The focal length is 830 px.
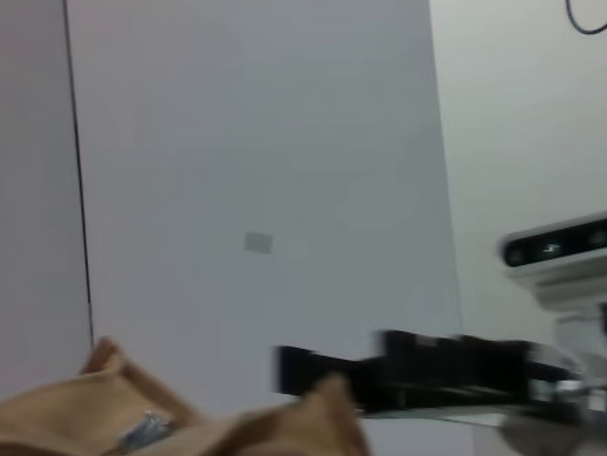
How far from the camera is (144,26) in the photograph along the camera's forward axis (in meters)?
0.847

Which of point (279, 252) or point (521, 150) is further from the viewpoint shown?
point (521, 150)

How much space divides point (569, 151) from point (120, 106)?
1131mm

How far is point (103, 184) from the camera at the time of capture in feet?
2.846

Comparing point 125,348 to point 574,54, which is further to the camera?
point 574,54

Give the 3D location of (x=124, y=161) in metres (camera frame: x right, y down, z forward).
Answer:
(-0.184, -0.069, 0.860)

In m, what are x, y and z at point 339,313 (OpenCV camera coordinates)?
(0.035, 0.083, 0.804)

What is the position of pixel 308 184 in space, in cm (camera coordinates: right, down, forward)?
(0.5, -4.2, 80.8)

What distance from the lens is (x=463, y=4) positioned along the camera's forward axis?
5.800 feet

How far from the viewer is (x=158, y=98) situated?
84.7cm

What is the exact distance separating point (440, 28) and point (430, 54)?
1.063 metres

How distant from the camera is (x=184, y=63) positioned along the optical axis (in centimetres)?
83.7

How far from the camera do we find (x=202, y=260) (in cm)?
84.3

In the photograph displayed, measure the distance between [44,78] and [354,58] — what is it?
0.307 meters

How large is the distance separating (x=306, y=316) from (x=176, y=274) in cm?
14.3

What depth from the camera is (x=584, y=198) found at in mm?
1719

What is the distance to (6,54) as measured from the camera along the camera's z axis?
771 millimetres

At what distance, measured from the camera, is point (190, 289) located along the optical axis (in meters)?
0.848

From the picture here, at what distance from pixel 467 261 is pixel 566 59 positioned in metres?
0.463

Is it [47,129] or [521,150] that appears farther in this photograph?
[521,150]

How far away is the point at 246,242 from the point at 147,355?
0.159 m
